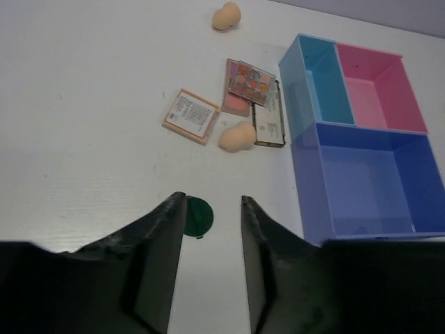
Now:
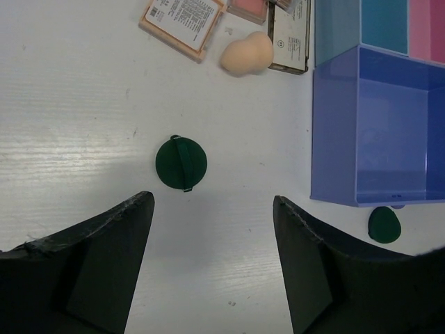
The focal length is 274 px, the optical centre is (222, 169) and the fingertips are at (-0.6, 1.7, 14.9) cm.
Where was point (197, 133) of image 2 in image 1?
[205, 194]
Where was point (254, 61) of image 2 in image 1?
[243, 140]
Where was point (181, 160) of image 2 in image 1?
[193, 213]
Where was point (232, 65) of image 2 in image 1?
[227, 145]
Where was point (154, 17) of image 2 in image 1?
[171, 119]
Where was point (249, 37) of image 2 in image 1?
[237, 125]
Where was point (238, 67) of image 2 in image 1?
[231, 146]
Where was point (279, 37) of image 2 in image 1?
[261, 124]
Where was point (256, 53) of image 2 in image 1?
[243, 135]
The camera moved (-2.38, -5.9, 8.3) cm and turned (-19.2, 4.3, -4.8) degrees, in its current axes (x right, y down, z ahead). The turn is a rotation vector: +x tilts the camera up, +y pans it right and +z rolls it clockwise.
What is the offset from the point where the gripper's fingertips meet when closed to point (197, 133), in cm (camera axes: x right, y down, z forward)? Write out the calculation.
Match in image 1: (205, 194)
Lens distortion: small
Without the rotation = (205, 194) rotated by (19.2, -4.3, 4.8) degrees = (185, 98)
Parallax in y = 98 - 133 = -35 px
Pixels from centre = 98 - 169 = -71 px
Depth = (focal length * move down - pixels from centre * move ahead) / parallax = (274 * (-5.9) - (-71) * 8.3) / (-35) = (-1616.6 - (-589.3)) / (-35) = -1027.3 / (-35) = 29.4 cm
Right of the camera = (x - centre x) * depth / focal length = (197 - 222) * 29.4 / 274 = -2.7 cm
Down from the camera = (y - centre y) * depth / focal length = (133 - 169) * 29.4 / 274 = -3.9 cm
Offset = (right, down, depth) - fingertips = (-2.7, -3.9, 29.4) - (-0.6, 1.7, 14.9) = (-2.1, -5.6, 14.5) cm
Between the fingers? no
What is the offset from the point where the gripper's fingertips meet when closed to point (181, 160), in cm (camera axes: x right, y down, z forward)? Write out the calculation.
Match in image 1: (193, 213)
Lens distortion: small
Without the rotation = (193, 213) rotated by (19.2, -4.3, 4.8) degrees = (172, 117)
Parallax in y = 117 - 160 = -43 px
Pixels from centre = 117 - 169 = -52 px
Depth = (focal length * move down - pixels from centre * move ahead) / parallax = (274 * (-5.9) - (-52) * 8.3) / (-43) = (-1616.6 - (-431.6)) / (-43) = -1185 / (-43) = 27.6 cm
Right of the camera = (x - centre x) * depth / focal length = (181 - 222) * 27.6 / 274 = -4.1 cm
Down from the camera = (y - centre y) * depth / focal length = (160 - 169) * 27.6 / 274 = -0.9 cm
Offset = (right, down, depth) - fingertips = (-4.1, -0.9, 27.6) - (-0.6, 1.7, 14.9) = (-3.5, -2.6, 12.7) cm
Between the fingers? no
